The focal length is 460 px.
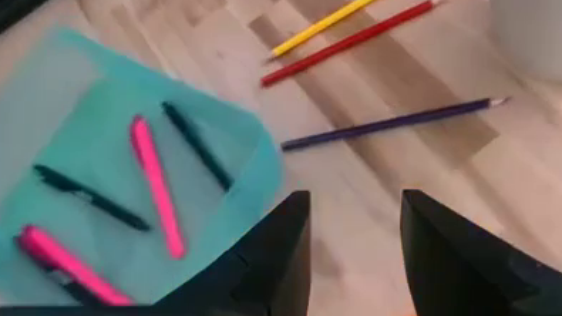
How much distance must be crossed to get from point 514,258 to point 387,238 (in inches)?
9.95

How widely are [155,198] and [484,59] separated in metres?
0.284

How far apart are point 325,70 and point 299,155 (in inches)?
3.12

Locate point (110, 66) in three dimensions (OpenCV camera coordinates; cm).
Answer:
(-15.4, -8.4, 42.6)

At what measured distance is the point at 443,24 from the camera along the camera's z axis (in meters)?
0.364

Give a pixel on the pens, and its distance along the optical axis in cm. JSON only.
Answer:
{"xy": [161, 195], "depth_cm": 38.1}

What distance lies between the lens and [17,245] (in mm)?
415

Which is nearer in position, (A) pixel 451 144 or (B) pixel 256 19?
(A) pixel 451 144

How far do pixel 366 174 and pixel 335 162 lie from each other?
1.04 inches

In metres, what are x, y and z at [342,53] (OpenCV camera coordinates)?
(0.053, -0.090, 0.388)

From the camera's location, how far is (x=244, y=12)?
44.4 cm

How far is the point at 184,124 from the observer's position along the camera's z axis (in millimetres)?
403

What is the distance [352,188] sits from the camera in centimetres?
33.9

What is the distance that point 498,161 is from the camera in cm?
30.9

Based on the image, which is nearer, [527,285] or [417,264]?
[527,285]

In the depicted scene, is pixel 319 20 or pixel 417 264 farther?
pixel 319 20

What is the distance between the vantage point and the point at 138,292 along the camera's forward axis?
0.364 meters

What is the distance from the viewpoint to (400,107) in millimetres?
350
